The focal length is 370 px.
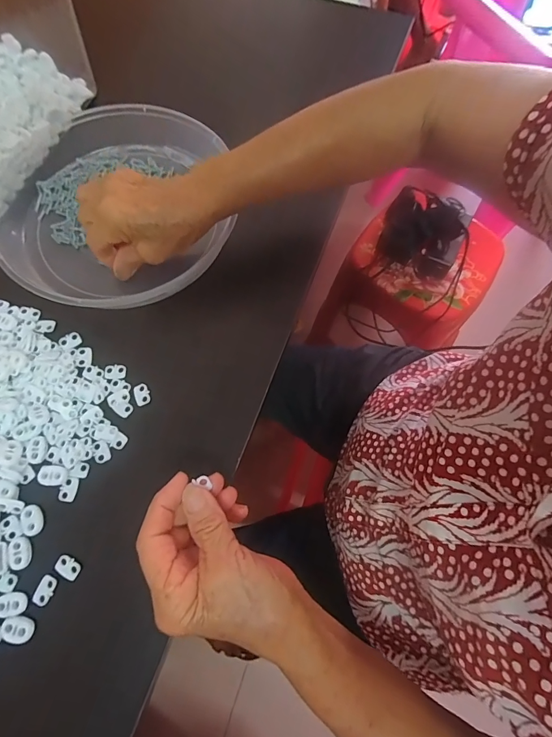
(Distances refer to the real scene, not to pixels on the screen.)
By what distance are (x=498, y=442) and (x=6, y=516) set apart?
36.3cm

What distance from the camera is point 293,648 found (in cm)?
21.3

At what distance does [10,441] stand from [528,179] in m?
0.413

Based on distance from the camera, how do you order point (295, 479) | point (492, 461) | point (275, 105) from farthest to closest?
1. point (295, 479)
2. point (275, 105)
3. point (492, 461)

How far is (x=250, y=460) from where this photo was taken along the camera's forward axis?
100.5 centimetres

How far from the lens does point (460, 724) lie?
0.894 feet

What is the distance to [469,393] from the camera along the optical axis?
25.3 cm

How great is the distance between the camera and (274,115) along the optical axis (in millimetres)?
744

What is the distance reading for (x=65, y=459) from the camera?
0.989 ft

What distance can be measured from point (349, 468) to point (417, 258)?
1.685ft

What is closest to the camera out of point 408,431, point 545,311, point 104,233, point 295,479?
point 545,311

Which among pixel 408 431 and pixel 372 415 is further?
pixel 372 415

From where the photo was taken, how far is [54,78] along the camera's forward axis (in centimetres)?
44.5

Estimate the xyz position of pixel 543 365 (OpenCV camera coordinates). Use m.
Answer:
(0.151, -0.001, 0.207)

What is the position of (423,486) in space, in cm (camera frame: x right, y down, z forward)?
(11.2, 8.9, 27.9)

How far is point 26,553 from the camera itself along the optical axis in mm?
279

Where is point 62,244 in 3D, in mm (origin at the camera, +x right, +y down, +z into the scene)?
(-216, -126, 378)

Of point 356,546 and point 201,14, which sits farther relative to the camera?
point 201,14

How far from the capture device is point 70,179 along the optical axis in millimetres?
405

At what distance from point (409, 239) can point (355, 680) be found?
70.5 centimetres

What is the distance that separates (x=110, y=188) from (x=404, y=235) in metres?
0.591

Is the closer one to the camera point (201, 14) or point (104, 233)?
point (104, 233)

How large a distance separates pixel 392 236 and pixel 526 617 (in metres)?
0.668
